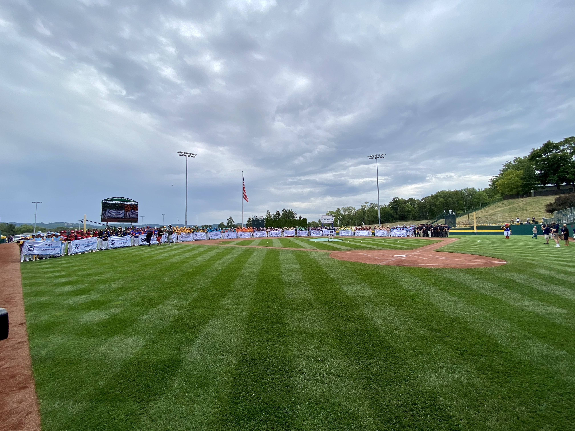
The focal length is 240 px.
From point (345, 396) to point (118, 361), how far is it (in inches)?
130

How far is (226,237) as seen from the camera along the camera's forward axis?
37.5 m

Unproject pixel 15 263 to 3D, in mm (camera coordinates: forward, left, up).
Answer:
(13438, 15428, -2733)

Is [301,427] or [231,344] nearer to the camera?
[301,427]

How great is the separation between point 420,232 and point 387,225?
41840 mm

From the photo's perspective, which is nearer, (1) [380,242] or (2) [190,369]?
(2) [190,369]

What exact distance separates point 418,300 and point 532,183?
289 ft

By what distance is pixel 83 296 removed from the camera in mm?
6672

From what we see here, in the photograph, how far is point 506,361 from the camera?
3.28 m

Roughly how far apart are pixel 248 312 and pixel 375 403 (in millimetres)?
3209

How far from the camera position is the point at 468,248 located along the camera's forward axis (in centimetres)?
1612

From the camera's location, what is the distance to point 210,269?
9.91 meters

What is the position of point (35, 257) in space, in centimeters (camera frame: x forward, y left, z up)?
(1496, 1587, -267)

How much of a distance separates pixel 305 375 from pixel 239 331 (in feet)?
5.55

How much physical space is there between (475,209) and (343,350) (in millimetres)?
83959

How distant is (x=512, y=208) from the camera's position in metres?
59.0

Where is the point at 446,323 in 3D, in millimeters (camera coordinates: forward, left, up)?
(4492, -3011, -2042)

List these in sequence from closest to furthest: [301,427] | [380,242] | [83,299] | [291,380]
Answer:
[301,427], [291,380], [83,299], [380,242]

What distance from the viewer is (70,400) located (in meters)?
2.81

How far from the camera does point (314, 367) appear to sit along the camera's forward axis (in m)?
3.32

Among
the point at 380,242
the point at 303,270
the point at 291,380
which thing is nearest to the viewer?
the point at 291,380

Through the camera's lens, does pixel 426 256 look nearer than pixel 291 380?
No

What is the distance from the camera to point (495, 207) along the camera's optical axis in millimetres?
65875
